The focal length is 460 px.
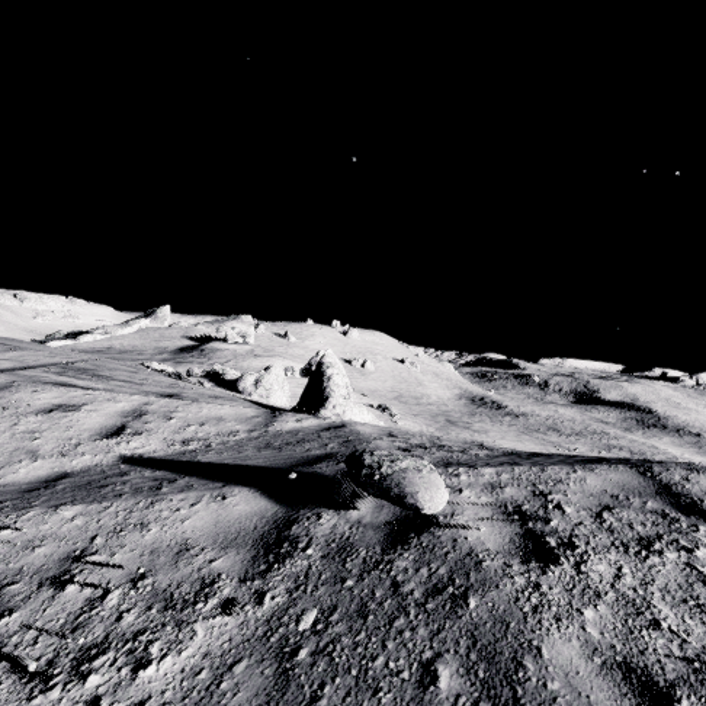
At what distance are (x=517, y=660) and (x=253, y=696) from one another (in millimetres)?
1504

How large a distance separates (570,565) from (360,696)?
185 cm

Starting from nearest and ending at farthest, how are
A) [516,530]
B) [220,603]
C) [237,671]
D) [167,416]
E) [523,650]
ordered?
[523,650] < [237,671] < [220,603] < [516,530] < [167,416]

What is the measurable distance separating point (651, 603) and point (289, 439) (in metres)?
5.11

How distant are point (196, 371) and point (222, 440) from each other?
34.5m

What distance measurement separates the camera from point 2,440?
607 centimetres

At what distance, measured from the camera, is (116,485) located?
5024 millimetres

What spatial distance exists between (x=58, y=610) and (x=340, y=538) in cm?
203

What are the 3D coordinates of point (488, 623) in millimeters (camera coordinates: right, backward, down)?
(858, -2848, 1712)

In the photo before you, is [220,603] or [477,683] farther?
[220,603]

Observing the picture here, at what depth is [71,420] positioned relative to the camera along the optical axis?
6891 mm

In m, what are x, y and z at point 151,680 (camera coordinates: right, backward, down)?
(-1.17, -2.77, 1.94)

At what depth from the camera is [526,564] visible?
11.1 ft

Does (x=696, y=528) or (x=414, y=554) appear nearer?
(x=414, y=554)

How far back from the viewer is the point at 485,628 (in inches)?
111

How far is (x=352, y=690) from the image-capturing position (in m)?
2.55

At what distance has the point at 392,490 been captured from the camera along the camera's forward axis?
3944 millimetres

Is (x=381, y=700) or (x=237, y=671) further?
(x=237, y=671)

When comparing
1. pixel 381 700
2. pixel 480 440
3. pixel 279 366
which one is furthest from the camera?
pixel 480 440

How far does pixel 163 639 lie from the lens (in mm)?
3033

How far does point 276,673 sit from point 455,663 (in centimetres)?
105

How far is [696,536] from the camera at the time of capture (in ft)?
12.9

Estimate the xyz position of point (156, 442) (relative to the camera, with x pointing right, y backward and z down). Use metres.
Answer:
(-2.77, -6.74, 1.31)
